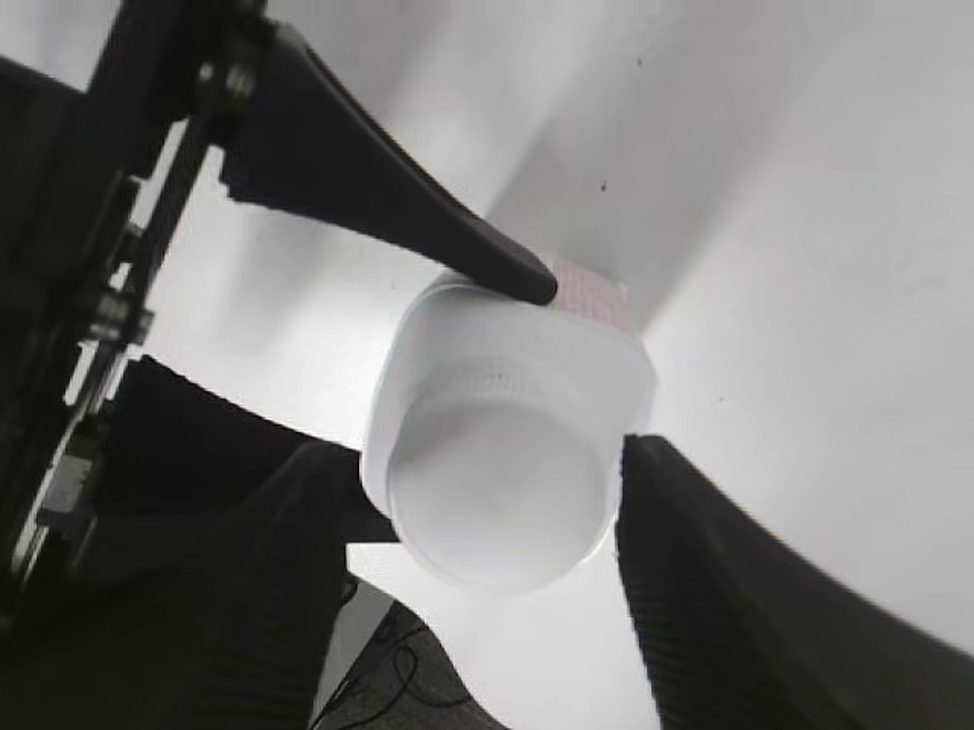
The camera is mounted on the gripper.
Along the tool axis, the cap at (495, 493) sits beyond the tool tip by 0.3 inches.
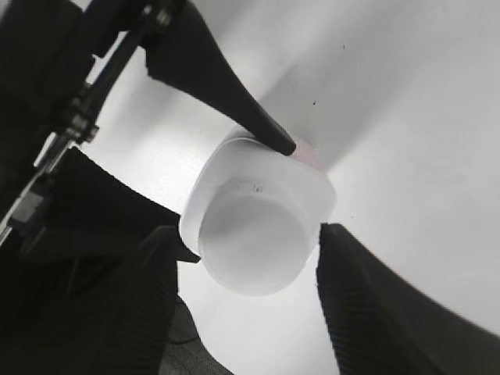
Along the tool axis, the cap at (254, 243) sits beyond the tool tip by 0.4 inches.
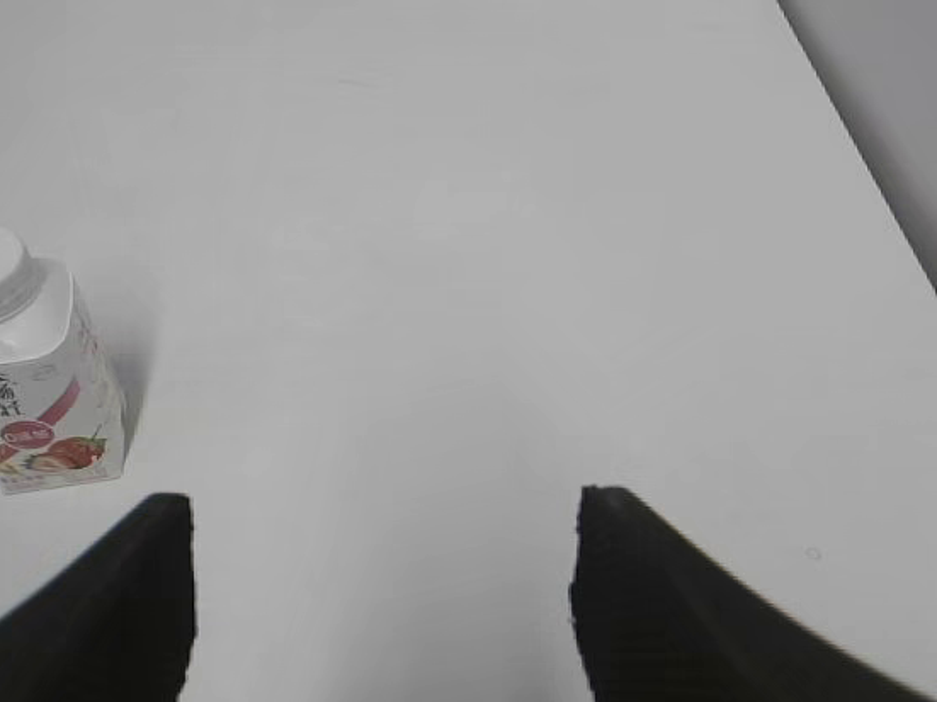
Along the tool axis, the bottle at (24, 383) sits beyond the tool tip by 7.6 inches.
